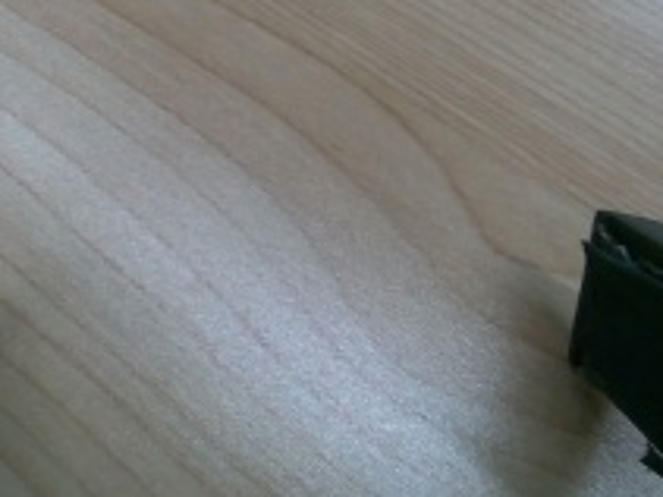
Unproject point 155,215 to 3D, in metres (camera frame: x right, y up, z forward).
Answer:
(-0.028, 0.005, 0.107)

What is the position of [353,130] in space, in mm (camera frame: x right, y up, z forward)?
(3, 20, 119)

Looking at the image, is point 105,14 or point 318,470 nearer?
point 318,470

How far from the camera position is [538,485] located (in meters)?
0.103

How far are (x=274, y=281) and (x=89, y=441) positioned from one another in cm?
3.6

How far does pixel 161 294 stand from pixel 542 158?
0.222 ft

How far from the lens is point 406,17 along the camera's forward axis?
0.422 feet

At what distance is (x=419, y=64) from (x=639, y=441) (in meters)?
0.069

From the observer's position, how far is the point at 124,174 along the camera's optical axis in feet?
0.358

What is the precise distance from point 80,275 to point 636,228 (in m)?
0.076

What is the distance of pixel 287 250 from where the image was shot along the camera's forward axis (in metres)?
0.109

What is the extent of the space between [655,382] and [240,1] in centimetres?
9.0

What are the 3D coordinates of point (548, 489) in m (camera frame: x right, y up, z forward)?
(0.029, -0.033, 0.103)

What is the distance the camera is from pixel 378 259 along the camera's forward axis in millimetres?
111

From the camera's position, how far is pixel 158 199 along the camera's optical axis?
0.356 ft

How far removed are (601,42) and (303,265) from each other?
0.235 feet

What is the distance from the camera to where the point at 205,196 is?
0.110 meters

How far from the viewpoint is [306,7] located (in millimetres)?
126

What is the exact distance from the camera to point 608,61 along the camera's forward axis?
0.432 feet
